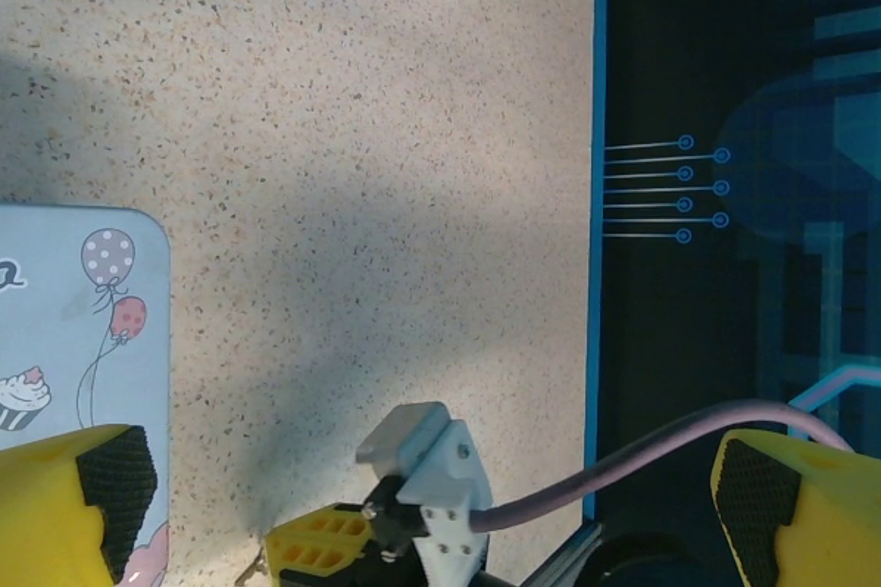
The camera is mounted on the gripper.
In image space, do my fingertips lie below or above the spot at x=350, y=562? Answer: above
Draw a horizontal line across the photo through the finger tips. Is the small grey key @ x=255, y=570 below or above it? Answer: below
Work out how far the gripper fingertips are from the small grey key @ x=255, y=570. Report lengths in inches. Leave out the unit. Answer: 10.5
